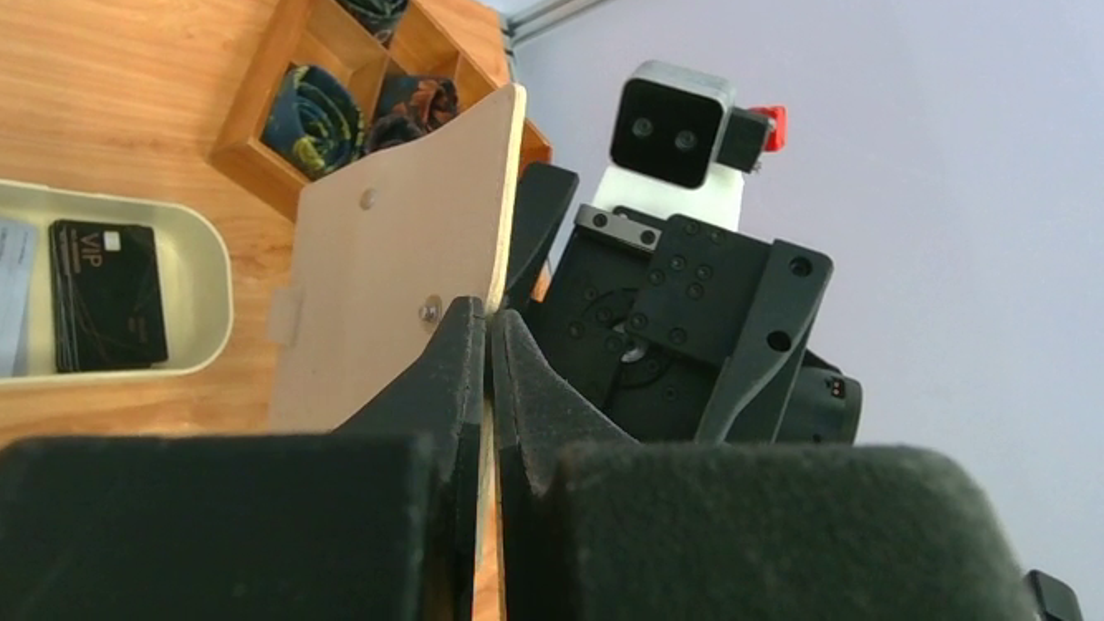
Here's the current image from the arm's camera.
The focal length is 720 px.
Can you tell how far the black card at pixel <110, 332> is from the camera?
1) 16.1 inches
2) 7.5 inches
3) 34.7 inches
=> 1)
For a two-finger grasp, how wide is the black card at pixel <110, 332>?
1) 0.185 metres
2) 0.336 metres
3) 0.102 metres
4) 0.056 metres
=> 4)
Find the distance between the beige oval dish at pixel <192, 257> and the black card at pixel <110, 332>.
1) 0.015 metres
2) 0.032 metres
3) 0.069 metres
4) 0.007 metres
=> 3)
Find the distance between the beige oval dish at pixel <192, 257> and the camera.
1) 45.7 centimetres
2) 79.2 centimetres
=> 1)
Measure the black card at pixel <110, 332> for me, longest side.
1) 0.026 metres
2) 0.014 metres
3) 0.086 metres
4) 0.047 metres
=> 3)
